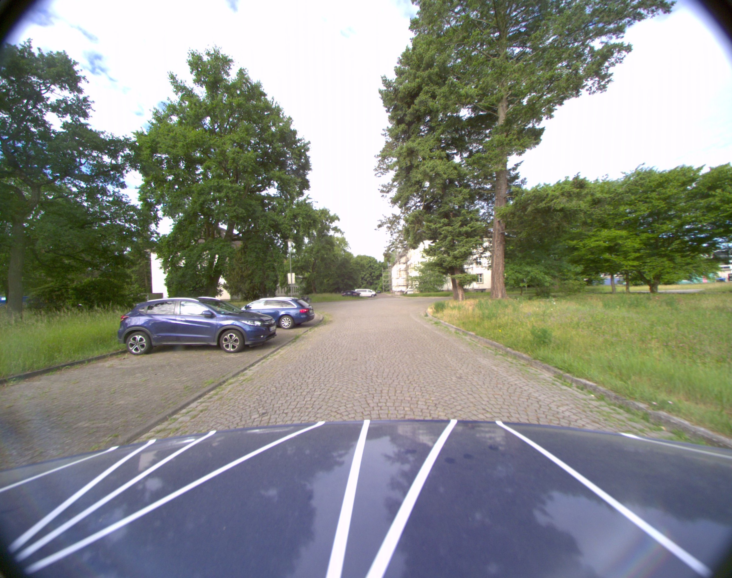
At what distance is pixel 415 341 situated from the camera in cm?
837

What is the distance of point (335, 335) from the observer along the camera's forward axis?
391 inches

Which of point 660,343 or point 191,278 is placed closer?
point 660,343

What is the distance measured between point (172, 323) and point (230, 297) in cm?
5305

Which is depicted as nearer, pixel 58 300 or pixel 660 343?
pixel 660 343

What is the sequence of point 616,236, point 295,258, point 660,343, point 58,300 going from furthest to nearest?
1. point 295,258
2. point 58,300
3. point 616,236
4. point 660,343

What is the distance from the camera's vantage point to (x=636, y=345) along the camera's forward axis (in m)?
5.62

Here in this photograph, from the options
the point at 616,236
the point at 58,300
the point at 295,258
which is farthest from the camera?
the point at 295,258

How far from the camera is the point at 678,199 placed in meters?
19.3

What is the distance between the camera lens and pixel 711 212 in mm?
18599

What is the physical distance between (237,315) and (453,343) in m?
7.02

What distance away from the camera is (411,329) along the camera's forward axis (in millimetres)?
10932

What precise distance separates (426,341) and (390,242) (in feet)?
53.0

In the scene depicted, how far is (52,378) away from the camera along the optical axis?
18.9 feet

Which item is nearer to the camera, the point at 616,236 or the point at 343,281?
the point at 616,236

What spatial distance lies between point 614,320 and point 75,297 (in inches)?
1437

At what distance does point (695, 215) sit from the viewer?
18.2 meters

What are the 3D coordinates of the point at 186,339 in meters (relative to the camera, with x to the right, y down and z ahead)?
(-4.94, 1.29, 7.03)

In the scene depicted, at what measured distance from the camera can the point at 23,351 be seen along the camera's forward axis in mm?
6058

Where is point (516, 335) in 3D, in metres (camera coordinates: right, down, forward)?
(4.42, 1.28, 7.64)

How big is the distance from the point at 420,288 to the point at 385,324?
38.9 meters

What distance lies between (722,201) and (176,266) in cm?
4841

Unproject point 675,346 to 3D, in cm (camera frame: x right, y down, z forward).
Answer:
(641, 115, 535)
